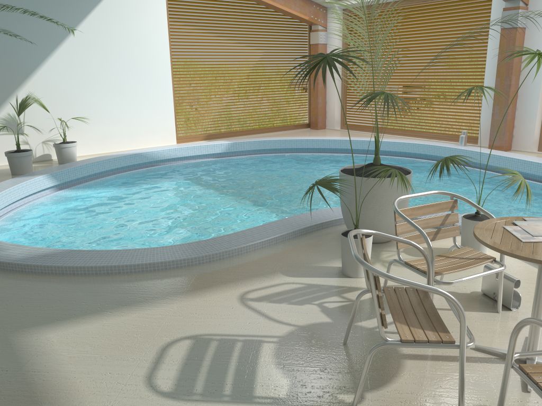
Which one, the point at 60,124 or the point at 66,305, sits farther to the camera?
the point at 60,124

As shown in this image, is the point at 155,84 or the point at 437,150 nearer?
the point at 437,150

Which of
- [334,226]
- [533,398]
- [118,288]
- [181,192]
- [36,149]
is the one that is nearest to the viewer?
[533,398]

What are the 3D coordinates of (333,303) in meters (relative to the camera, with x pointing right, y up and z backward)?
(0.43, -0.69, -3.22)

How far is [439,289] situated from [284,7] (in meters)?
10.3

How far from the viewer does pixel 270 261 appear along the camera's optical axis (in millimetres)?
3963

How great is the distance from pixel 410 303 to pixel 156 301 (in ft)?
5.78

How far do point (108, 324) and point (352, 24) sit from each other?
9.04 feet

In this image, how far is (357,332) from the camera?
2.86 m

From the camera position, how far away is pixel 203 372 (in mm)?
2515

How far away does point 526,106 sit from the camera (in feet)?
28.1

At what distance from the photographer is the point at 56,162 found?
871 centimetres

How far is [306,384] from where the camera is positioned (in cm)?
240

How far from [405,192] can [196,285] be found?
6.52 feet

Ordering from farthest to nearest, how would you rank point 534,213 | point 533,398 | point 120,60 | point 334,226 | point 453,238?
1. point 120,60
2. point 534,213
3. point 334,226
4. point 453,238
5. point 533,398

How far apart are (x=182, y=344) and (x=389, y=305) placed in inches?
48.1

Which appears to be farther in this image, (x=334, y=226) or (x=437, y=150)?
(x=437, y=150)

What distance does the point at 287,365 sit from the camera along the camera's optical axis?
2565 mm

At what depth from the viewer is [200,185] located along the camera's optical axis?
776cm

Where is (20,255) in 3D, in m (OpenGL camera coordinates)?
(-2.13, -0.45, -3.99)

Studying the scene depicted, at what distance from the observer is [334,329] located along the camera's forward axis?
2910 millimetres

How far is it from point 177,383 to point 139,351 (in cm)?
41

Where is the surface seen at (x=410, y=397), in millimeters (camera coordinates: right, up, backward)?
(683, -952, -2290)
